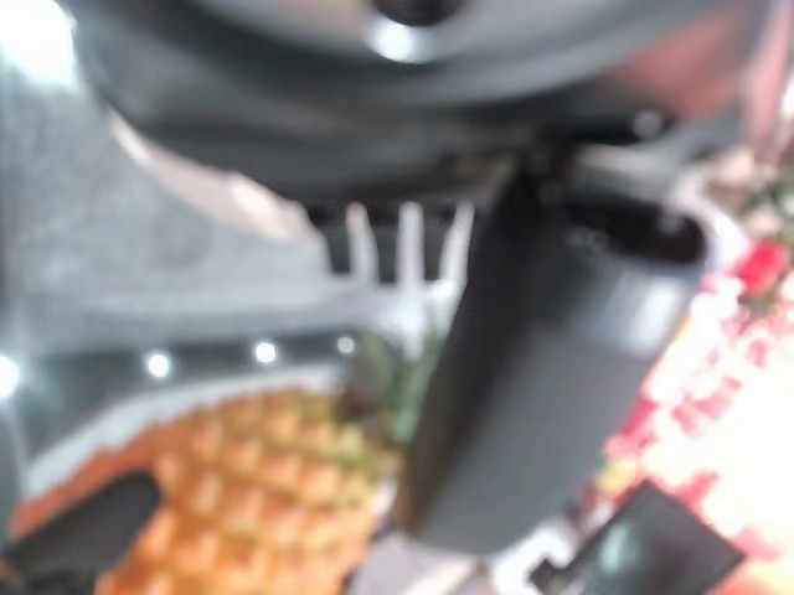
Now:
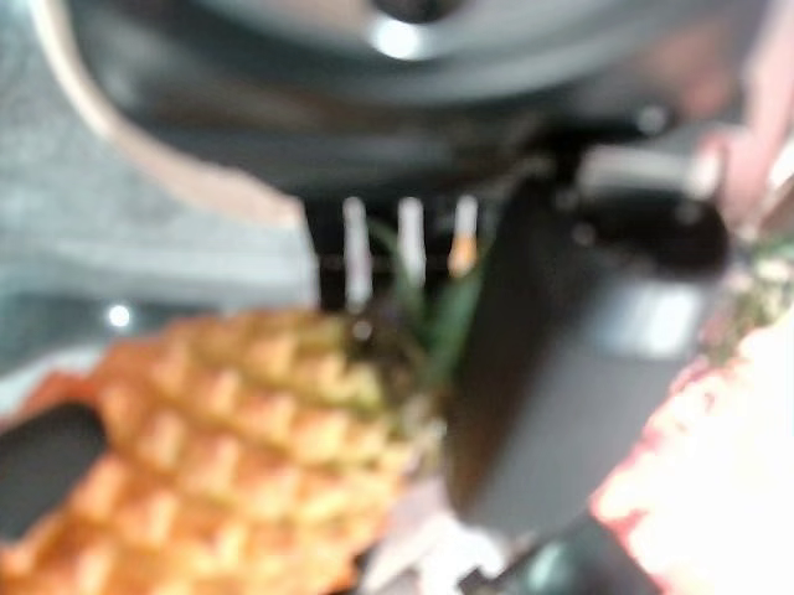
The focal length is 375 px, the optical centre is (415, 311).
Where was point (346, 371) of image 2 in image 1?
moved
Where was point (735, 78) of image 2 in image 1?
on the gripper
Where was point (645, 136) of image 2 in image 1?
on the gripper
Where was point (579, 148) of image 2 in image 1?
on the gripper
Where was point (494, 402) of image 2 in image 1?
on the gripper
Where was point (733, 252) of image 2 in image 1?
on the gripper
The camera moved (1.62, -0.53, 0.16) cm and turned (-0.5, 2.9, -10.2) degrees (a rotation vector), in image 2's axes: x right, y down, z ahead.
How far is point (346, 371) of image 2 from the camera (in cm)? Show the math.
Same point in image 1: it moved, so can't triangulate
Depth ≈ 9.3 cm
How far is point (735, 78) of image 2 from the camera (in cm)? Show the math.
Same point in image 1: it moves with the camera, so can't triangulate
Depth ≈ 4.3 cm
